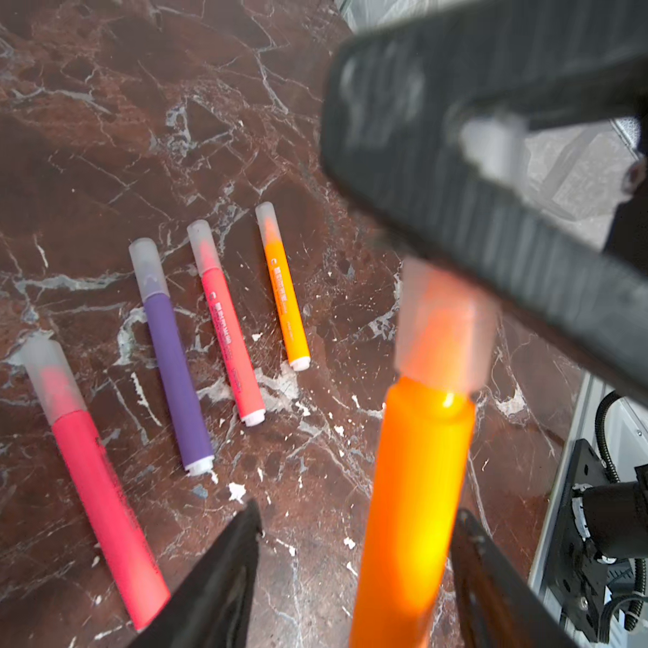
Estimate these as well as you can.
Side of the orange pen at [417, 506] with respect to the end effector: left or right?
Right.

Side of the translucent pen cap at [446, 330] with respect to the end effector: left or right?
Right.

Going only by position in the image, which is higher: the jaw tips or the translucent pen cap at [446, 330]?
The translucent pen cap at [446, 330].

